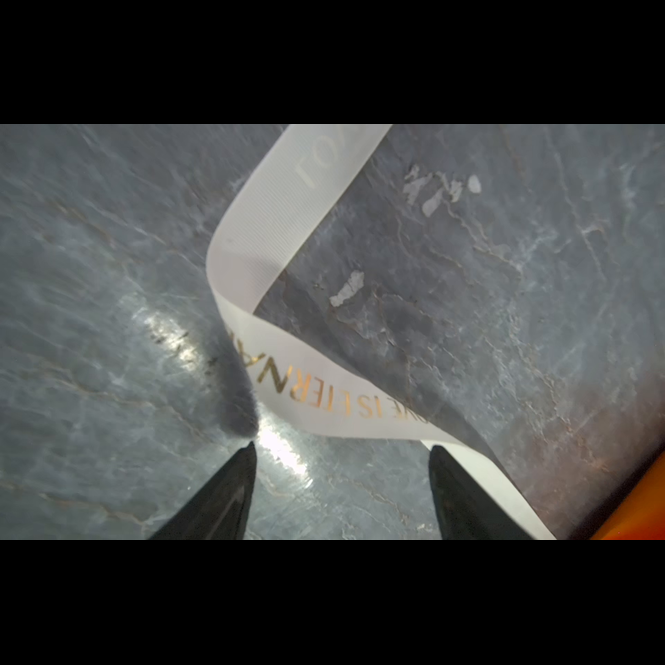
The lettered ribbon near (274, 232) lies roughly 87 mm from the fingertips.
